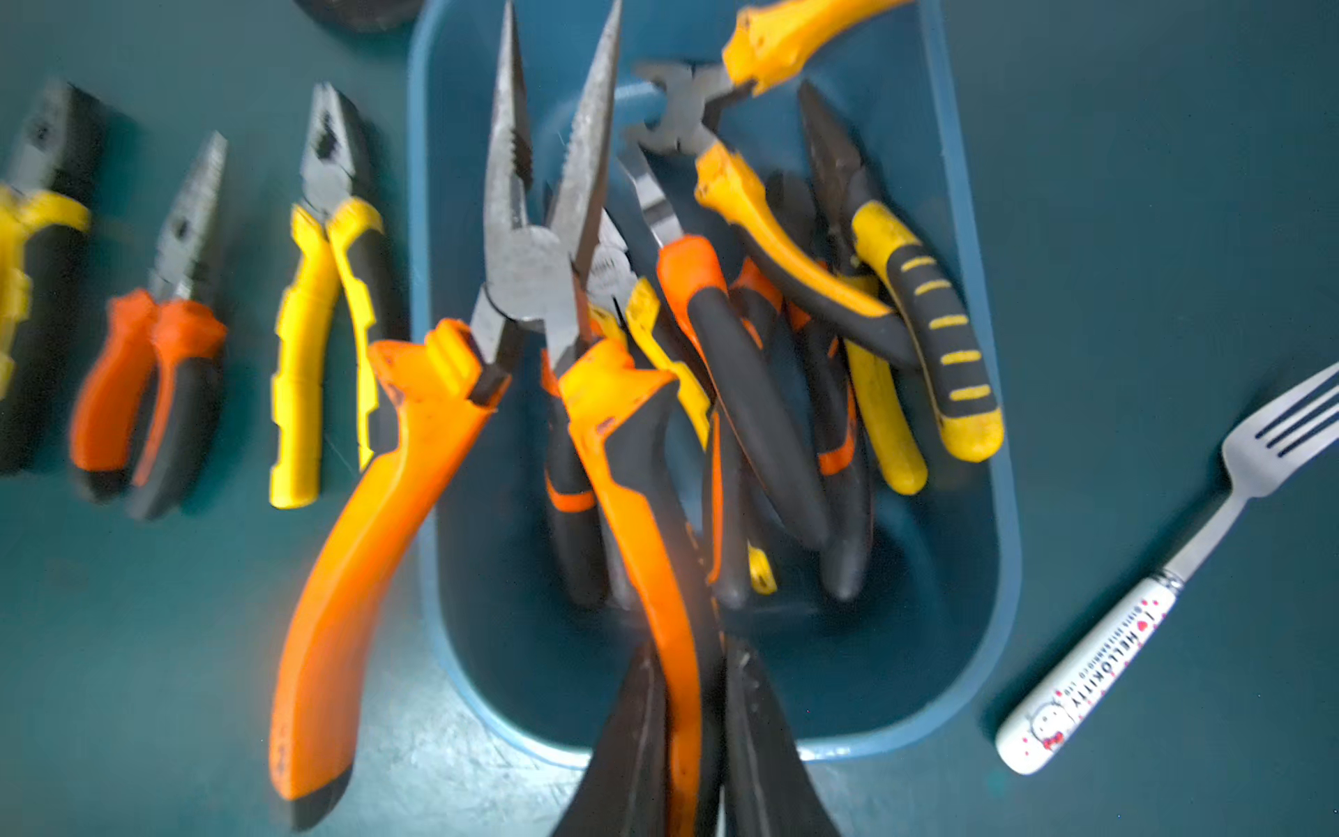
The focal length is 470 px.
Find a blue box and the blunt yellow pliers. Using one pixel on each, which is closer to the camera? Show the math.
Blue box: at (872, 704), depth ≈ 13.0 cm
Blunt yellow pliers: at (337, 219), depth ≈ 20.6 cm
Compare the depths: 13.0 < 20.6
Answer: blue box
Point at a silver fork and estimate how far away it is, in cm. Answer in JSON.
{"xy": [1057, 702], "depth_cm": 17.2}
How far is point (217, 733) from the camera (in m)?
0.206
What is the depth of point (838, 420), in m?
0.167
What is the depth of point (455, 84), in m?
0.164
